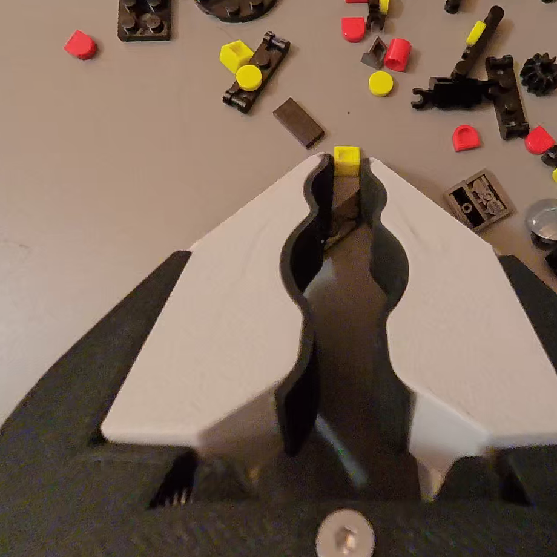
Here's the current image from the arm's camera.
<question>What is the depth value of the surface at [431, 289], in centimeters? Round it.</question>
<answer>About 9 centimeters.</answer>
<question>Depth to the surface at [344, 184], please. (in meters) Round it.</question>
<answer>The surface at [344, 184] sits about 0.15 meters away.</answer>
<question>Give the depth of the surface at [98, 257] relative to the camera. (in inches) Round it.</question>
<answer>It's roughly 6 inches from the lens.</answer>
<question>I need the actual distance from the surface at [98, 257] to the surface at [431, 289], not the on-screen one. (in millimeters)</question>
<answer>Around 107 millimeters, point to point.</answer>
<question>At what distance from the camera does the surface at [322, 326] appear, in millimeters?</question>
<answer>It's roughly 148 millimeters from the lens.</answer>
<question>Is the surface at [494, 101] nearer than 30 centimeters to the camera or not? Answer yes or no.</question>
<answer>yes</answer>
